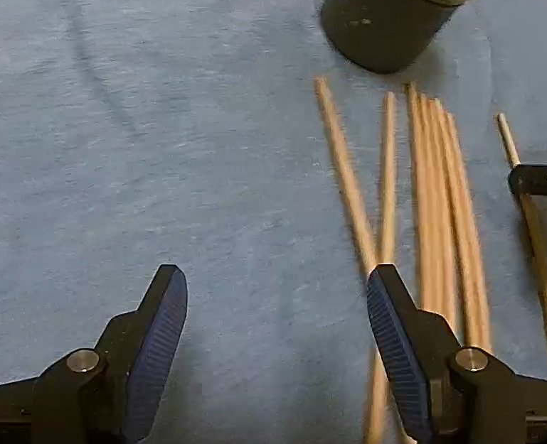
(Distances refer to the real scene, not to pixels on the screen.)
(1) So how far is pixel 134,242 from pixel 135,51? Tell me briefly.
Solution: About 11.0 centimetres.
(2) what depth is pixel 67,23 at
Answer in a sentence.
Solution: The camera is 21.7 centimetres from pixel 67,23.
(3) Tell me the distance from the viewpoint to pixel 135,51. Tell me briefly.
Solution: Roughly 22.3 centimetres from the viewpoint.
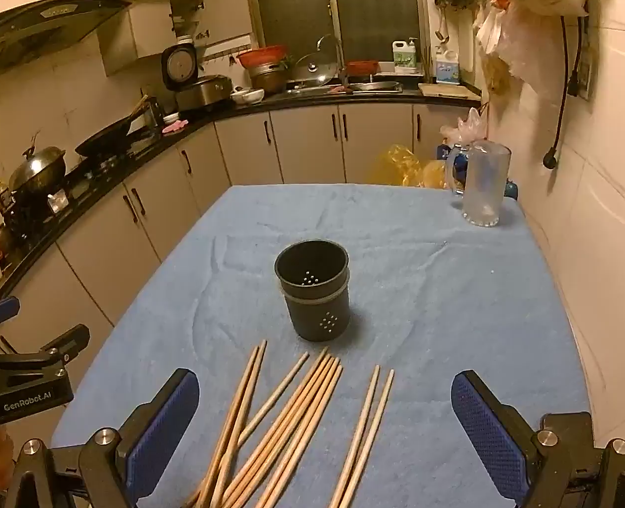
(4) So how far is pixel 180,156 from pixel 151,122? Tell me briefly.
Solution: About 57.7 centimetres.
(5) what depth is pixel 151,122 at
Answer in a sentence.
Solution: The camera is 161.5 centimetres from pixel 151,122.
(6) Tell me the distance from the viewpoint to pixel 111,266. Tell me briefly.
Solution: Roughly 99.2 centimetres from the viewpoint.
